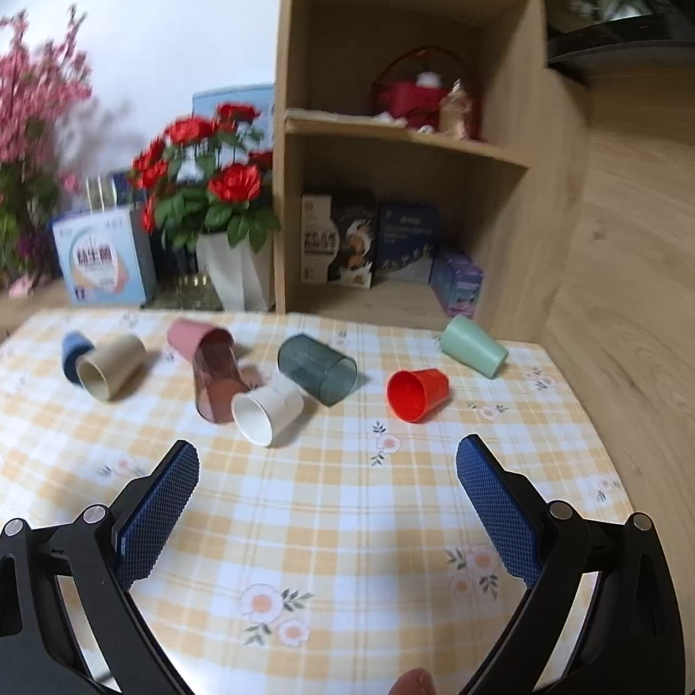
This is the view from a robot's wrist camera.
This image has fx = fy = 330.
> Next: overall length of the white cup seen at column 271, row 407. Use cm.
Approximately 9 cm
> Give the depth of the red cup seen at column 408, row 390 relative to the camera. Use cm.
Approximately 44 cm
> the white cup seen at column 271, row 407 vs the light green cup seen at column 465, row 342, which is further away
The light green cup
> What's the actual width across the white cup seen at column 271, row 407 in cm?
Approximately 6 cm
